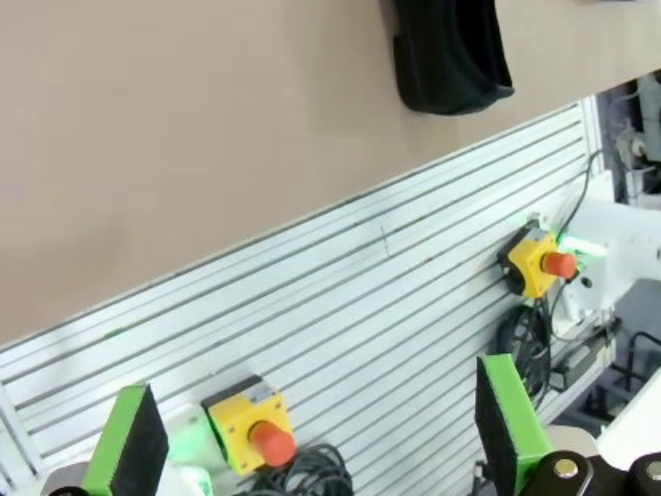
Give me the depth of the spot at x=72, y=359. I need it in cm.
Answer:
53.2 cm
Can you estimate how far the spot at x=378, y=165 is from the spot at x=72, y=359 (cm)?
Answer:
35.2 cm
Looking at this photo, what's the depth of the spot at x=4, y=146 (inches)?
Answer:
13.5 in
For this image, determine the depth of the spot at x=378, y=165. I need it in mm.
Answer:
525 mm
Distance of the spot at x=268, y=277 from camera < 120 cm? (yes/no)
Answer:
yes
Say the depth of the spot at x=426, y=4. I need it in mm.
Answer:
446 mm
